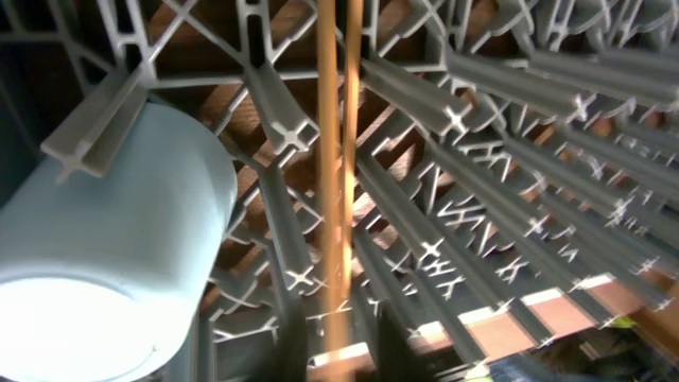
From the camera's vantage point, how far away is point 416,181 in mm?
209

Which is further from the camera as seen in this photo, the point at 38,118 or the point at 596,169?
the point at 596,169

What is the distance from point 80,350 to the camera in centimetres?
9.0

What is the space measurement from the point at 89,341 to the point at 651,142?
1.106 ft

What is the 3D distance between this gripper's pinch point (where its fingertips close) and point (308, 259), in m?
0.032

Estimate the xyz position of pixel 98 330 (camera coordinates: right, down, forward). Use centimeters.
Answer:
(-6.2, 3.6, 8.8)

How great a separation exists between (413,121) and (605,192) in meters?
0.099

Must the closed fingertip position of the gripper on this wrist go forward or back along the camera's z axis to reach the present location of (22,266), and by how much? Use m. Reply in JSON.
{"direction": "back", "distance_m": 0.017}

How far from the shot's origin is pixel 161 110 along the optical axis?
13.9cm

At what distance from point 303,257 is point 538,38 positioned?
0.178 metres

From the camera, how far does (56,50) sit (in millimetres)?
139

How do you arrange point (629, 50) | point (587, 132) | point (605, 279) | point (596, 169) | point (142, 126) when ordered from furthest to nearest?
point (605, 279) → point (596, 169) → point (587, 132) → point (629, 50) → point (142, 126)

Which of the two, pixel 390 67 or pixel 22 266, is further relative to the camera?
pixel 390 67

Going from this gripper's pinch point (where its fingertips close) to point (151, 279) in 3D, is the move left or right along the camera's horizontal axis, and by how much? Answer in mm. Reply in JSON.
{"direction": "left", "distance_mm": 49}

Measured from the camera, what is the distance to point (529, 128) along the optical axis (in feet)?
0.719

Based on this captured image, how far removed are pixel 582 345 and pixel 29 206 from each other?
7.598 ft

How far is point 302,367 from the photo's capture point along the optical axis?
0.068 m

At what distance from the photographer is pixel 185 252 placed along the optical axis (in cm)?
10.5

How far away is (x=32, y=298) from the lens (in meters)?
0.079

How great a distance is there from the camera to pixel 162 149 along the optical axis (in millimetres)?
121

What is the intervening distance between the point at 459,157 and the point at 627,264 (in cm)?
13.1

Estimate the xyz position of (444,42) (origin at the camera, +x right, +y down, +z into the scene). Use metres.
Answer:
(0.054, -0.074, 0.173)

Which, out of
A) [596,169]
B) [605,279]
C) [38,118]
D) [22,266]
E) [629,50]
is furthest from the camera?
[605,279]

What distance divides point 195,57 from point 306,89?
5.2cm

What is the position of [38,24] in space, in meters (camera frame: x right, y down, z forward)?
(-0.110, -0.061, 0.126)

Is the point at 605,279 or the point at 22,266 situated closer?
the point at 22,266

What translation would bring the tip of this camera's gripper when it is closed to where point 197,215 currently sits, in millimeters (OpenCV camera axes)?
(-48, -26, 24)
